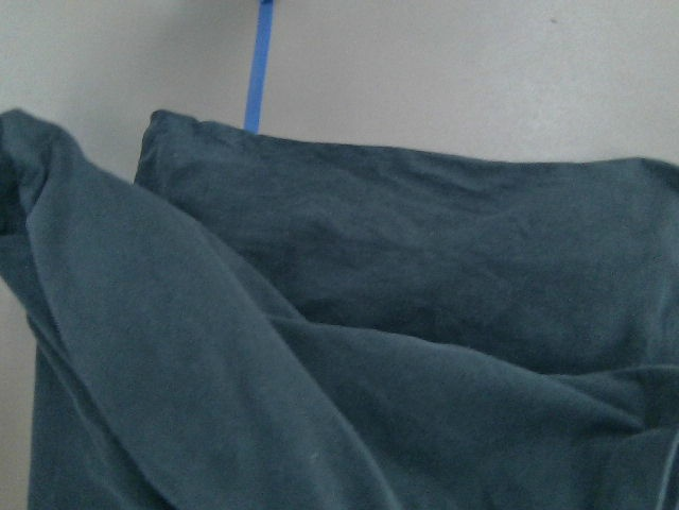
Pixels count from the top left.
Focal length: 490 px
range the point at 437,58 to the point at 320,215 (inches) = 4.8
estimated depth of the point at 544,295 (inches) = 10.2
estimated depth of the point at 424,54 (inches) = 12.1
distance from camera to the point at 437,58 (inches) = 12.1
the point at 568,21 depth value (inches) = 12.0
the point at 357,111 camera range (inches) = 11.8
the point at 320,215 distance to camera (inches) = 11.6
